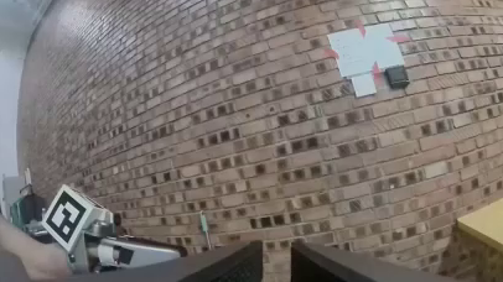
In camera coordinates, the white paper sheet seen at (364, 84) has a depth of 711 mm.
